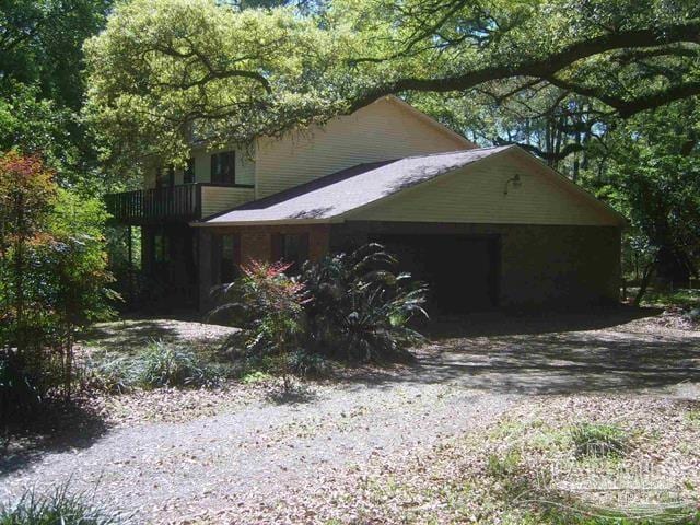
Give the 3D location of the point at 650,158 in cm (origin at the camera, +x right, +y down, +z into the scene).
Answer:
(904, -315, 2156)

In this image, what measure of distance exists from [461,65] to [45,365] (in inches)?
457

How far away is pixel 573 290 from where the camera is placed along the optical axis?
74.4 feet

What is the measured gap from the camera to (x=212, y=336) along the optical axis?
53.1 feet

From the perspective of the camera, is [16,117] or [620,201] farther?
[620,201]

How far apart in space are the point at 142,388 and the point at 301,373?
248 cm

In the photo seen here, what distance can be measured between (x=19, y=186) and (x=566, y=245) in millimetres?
17852

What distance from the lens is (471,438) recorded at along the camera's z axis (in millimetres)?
7469

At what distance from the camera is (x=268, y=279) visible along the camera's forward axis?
1019cm

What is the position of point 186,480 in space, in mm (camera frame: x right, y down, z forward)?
(-1421, 1896, 6223)

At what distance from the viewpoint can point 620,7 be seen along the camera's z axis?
44.4 feet

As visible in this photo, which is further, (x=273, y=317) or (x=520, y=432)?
(x=273, y=317)

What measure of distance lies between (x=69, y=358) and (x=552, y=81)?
12332 mm

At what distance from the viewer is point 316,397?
964 centimetres

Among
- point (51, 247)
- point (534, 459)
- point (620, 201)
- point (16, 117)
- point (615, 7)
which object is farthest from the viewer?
point (620, 201)

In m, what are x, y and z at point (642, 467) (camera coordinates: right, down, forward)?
(2.54, 1.78, 6.22)

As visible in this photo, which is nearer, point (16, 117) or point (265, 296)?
point (265, 296)

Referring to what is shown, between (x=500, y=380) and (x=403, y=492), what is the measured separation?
5.51 m

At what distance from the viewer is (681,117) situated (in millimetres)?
24250

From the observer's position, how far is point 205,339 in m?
15.4

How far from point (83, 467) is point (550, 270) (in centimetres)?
1791

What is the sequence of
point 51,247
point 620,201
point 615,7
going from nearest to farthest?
point 51,247 → point 615,7 → point 620,201

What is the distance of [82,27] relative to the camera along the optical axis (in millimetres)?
25844
